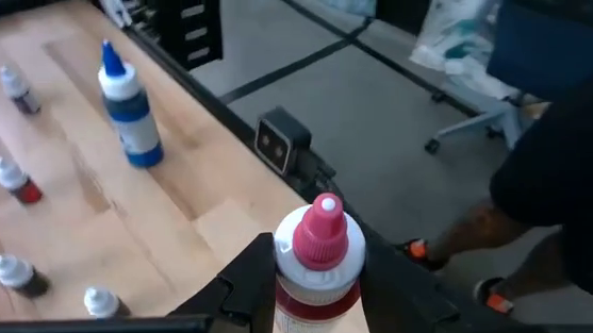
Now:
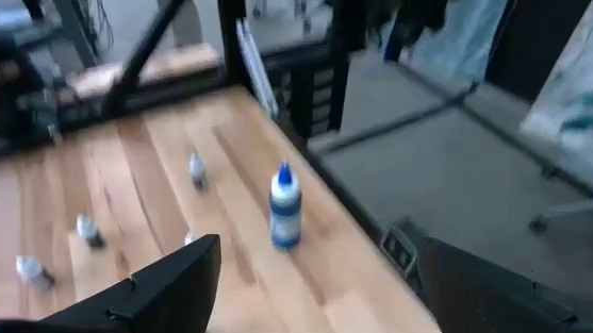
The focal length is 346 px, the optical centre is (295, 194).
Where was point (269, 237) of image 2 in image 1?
[124, 157]
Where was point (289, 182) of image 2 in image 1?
[120, 73]
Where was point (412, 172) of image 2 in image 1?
[315, 111]
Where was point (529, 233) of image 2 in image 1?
[424, 154]
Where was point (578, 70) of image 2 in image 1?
[454, 0]
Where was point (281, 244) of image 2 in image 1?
[138, 161]
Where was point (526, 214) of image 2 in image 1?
[421, 138]
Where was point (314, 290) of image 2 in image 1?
[182, 205]
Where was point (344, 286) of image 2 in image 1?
[218, 196]
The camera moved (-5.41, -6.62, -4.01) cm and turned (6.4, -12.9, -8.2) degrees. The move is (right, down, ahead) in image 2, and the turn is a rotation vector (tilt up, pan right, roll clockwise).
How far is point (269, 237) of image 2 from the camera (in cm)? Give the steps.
Same point in image 1: (124, 157)
Lens distortion: small
With the camera's turn undone = (124, 157) rotated by (-6.4, 12.9, 8.2) degrees = (217, 181)
Disparity in y = 181 - 237 = -56 px
Pixels from centre = 181 - 194 = -13 px
Depth = (focal length * move down - pixels from centre * move ahead) / disparity = (346 * (-6.62) - (-13) * (-4.01)) / (-56) = (-2290.52 - 52.13) / (-56) = -2342.65 / (-56) = 41.8 cm
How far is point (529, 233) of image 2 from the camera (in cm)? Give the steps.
Same point in image 1: (424, 154)
Lens distortion: small
With the camera's turn undone = (424, 154) rotated by (-6.4, 12.9, 8.2) degrees = (524, 217)
Disparity in y = 217 - 233 = -16 px
Pixels from centre = 217 - 194 = 23 px
Depth = (focal length * move down - pixels from centre * move ahead) / disparity = (346 * (-6.62) - 23 * (-4.01)) / (-16) = (-2290.52 - (-92.23)) / (-16) = -2198.29 / (-16) = 137.4 cm
